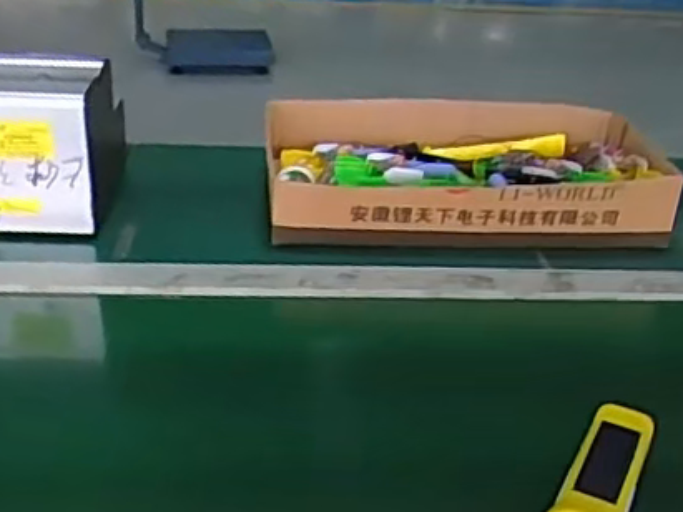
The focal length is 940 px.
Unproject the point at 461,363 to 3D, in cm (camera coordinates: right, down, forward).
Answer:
(11.2, 10.0, 87.7)

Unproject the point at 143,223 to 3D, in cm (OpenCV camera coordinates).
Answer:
(-19.7, -3.2, 94.0)

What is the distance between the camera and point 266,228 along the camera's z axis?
925 mm

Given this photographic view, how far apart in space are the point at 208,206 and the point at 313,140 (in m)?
0.165

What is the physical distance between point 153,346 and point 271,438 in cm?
15.8

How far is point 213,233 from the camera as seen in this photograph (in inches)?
36.44

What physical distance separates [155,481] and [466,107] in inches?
21.28

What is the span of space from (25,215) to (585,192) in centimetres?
54.1

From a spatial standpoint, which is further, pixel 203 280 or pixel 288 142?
pixel 288 142

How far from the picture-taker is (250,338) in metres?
0.963

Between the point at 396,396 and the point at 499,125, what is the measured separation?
360 mm

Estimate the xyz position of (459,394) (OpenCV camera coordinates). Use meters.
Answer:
(0.110, 0.129, 0.876)

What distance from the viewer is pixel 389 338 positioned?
2.991ft

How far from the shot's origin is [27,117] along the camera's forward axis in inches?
34.09

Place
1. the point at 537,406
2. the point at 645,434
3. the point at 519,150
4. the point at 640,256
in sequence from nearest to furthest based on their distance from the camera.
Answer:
the point at 645,434
the point at 537,406
the point at 640,256
the point at 519,150

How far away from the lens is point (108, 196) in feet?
3.214

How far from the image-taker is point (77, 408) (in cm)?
97.8

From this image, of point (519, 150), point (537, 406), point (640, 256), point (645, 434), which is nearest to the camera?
point (645, 434)

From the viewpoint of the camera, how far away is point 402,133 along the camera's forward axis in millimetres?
1067

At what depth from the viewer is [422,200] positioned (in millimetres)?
912

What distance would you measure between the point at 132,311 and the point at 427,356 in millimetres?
318

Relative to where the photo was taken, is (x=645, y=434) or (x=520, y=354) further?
(x=520, y=354)
